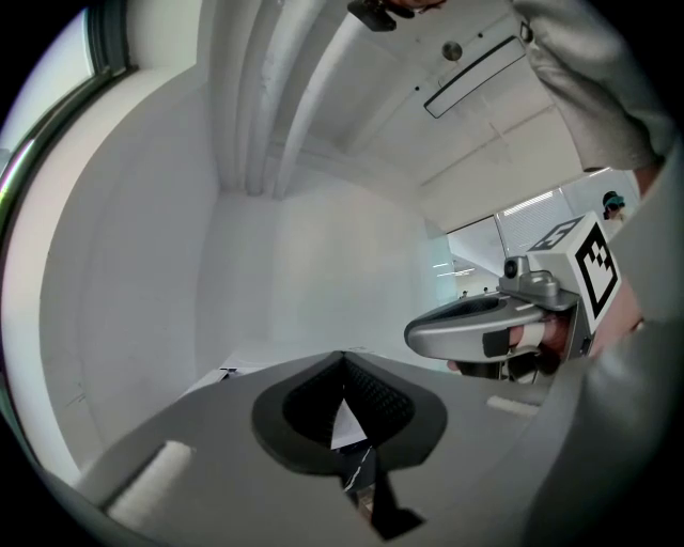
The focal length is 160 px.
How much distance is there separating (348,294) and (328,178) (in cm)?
124.8

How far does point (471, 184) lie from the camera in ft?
6.713

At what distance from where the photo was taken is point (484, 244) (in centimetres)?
312.3

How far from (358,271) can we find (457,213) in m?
2.259

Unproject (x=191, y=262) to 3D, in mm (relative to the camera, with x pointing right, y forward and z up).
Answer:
(-905, 774, 65)

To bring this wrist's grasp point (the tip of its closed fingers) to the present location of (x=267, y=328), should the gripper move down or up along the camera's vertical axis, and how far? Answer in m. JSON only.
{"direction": "down", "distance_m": 0.337}

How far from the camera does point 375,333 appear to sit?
141.8cm

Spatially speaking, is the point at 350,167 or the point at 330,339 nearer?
the point at 330,339

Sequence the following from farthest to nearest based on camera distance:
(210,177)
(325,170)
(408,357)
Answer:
(325,170) → (408,357) → (210,177)

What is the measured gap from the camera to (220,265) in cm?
98.3

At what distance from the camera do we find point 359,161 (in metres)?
2.106

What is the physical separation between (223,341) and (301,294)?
0.645 meters

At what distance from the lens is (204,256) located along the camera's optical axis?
0.938m

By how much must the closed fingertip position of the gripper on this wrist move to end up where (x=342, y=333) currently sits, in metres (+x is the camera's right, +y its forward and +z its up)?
(0.008, 1.164, -0.449)

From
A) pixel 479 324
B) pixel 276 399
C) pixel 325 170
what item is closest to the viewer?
pixel 276 399

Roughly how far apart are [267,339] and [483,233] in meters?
4.261

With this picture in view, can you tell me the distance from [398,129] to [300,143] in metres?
1.856

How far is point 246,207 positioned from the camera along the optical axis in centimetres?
114.7

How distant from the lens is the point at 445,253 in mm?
2343

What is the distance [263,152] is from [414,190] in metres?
2.732

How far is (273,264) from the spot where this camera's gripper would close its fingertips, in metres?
1.172

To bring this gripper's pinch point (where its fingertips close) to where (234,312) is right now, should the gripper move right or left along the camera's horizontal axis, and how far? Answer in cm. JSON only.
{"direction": "left", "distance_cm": 72.7}

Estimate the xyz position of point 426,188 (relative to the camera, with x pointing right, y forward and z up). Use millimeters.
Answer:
(1717, 2764, 1684)

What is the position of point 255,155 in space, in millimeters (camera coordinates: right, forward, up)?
(-544, 830, 758)

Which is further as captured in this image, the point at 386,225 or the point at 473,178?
the point at 473,178

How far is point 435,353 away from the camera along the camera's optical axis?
0.099m

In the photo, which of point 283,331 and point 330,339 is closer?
point 283,331
